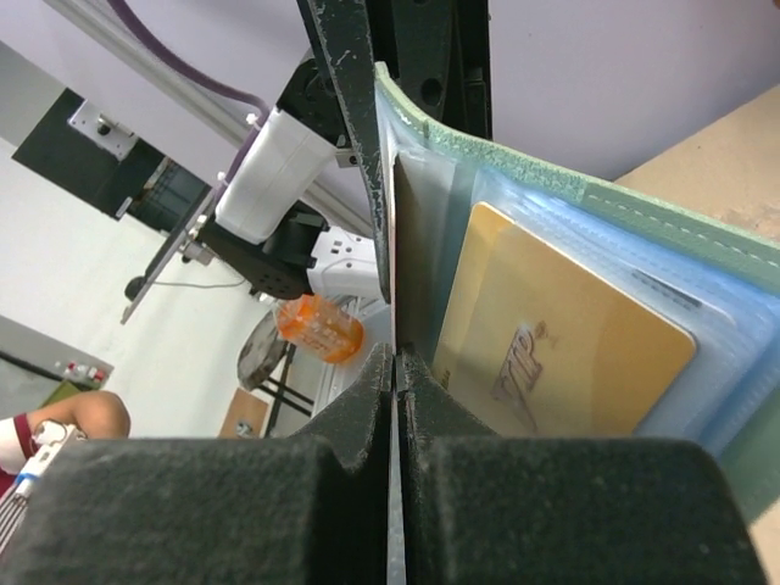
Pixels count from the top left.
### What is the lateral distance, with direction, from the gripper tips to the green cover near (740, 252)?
58 mm to the right.

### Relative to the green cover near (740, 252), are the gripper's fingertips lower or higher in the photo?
Lower.

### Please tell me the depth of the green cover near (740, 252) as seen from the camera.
79 mm.

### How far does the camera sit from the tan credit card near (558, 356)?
117 mm.

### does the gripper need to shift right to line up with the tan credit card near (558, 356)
Yes.

